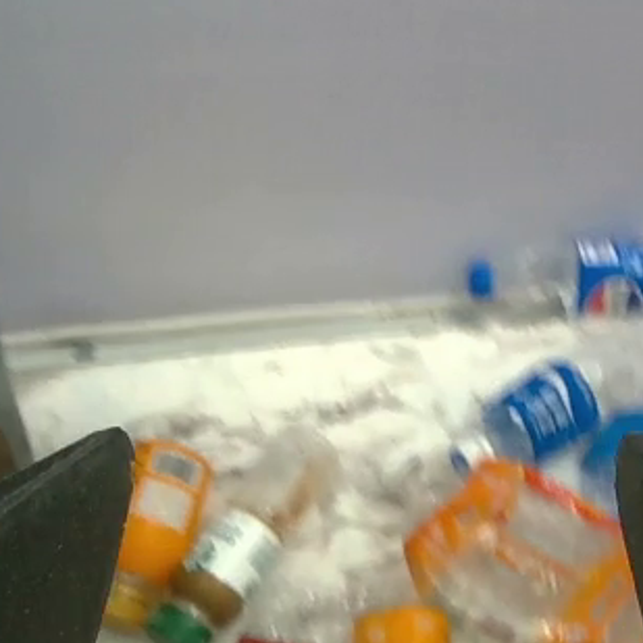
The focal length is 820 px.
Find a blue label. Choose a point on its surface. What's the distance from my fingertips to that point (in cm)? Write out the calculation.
Where the fingertips would meet: at (371, 452), depth ≈ 14.9 cm
Blue label: at (616, 271), depth ≈ 72.3 cm
Ahead = object depth - fingertip depth = 72.3 - 14.9 = 57.4 cm
Right of the fingertips ≈ 19.2 cm
Down from the fingertips ≈ -8.8 cm
Total distance = √(ahead² + right² + down²) = √(57.4² + 19.2² + (-8.8)²) = 61.2 cm
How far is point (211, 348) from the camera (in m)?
0.69
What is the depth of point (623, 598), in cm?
50.3
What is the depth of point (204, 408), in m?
0.65
